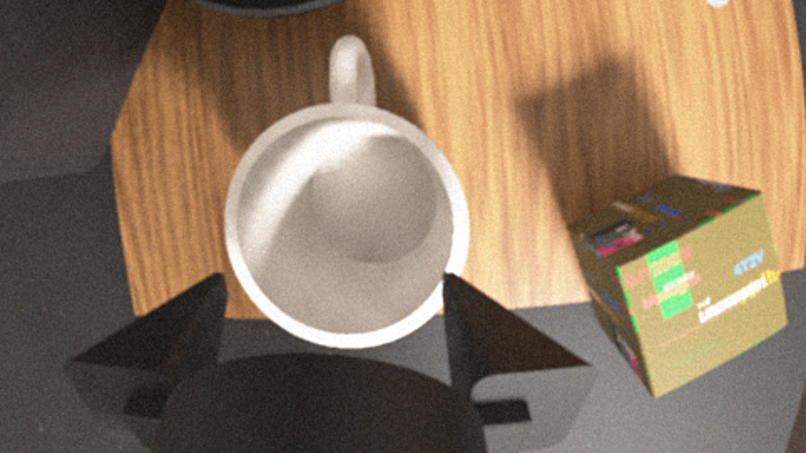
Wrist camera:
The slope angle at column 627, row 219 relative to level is 90 degrees.
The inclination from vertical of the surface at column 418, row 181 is 90 degrees.
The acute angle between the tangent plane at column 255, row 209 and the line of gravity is 2 degrees.
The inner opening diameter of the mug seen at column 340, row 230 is 3.0 inches.
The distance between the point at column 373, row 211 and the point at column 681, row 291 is 5.7 inches.
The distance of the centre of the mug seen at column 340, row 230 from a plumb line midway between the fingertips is 0.4 inches.
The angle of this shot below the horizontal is 79 degrees.
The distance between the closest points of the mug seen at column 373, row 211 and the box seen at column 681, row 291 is 2.1 inches.
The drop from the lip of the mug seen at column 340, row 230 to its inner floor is 3.0 inches.
